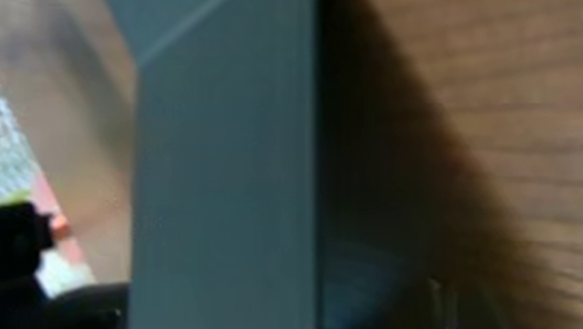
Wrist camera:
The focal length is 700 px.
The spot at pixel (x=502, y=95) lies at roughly 5.1 inches from the camera.
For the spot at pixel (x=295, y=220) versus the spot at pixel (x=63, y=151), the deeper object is the spot at pixel (x=63, y=151).
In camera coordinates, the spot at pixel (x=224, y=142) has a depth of 8.6 inches.
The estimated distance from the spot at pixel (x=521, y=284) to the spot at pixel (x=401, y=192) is 1.6 inches.
